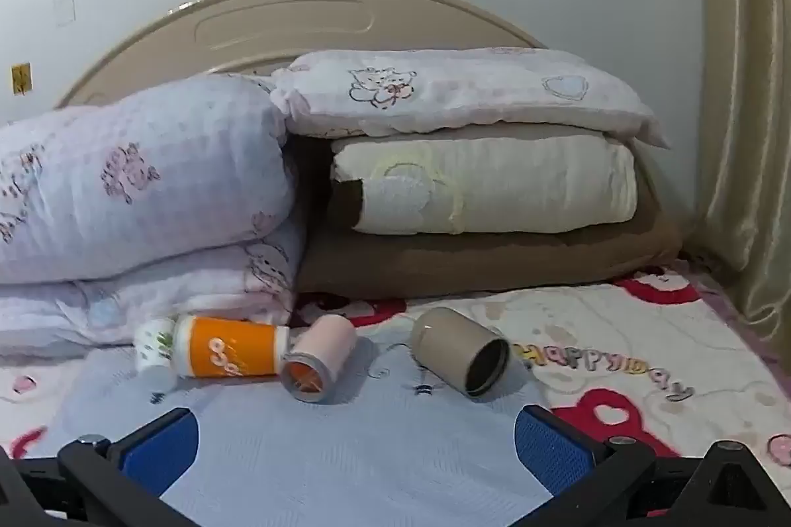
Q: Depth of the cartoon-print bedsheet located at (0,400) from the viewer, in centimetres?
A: 59.5 cm
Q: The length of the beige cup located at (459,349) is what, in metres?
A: 0.117 m
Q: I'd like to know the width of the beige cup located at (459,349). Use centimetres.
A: 7.2 cm
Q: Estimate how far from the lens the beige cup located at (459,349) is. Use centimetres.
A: 52.3 cm
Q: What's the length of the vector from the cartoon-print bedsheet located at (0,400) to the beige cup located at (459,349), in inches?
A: 26.0 in
